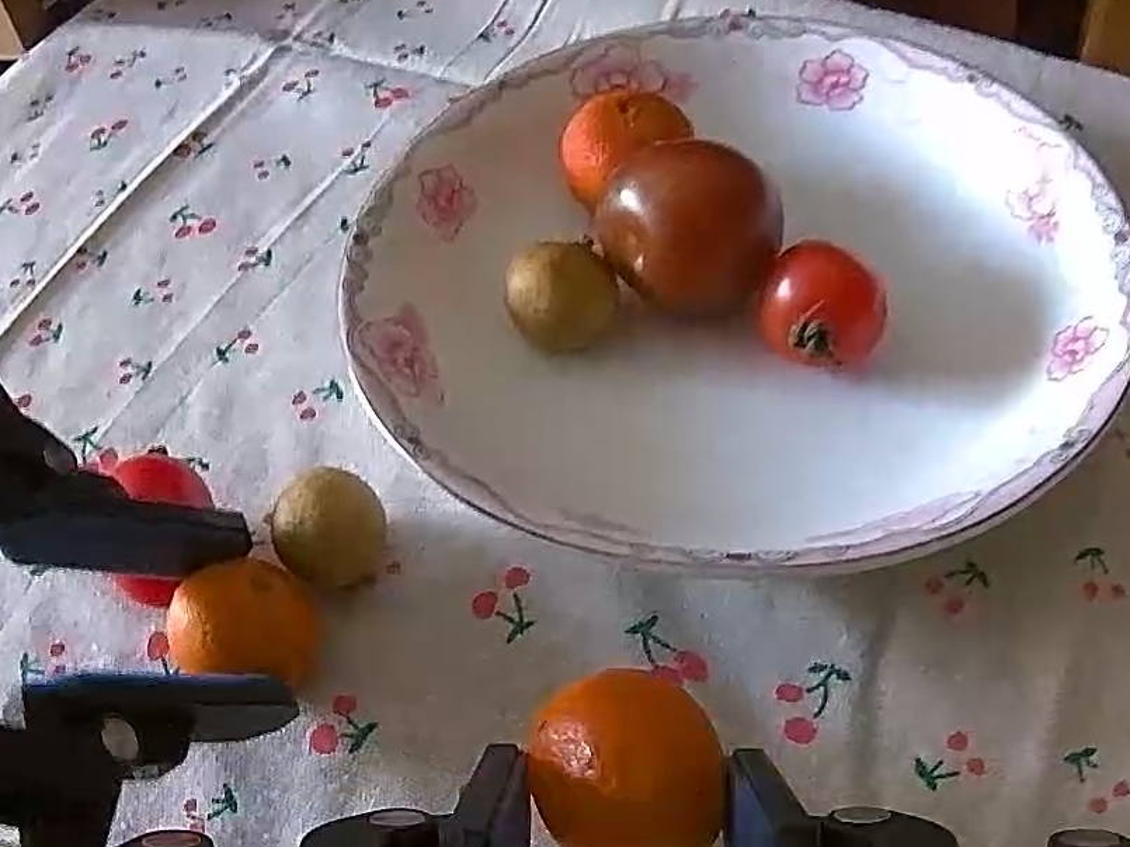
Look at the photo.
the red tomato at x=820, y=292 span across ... 0.027m
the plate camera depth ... 0.224m
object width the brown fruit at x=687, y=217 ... 0.041m
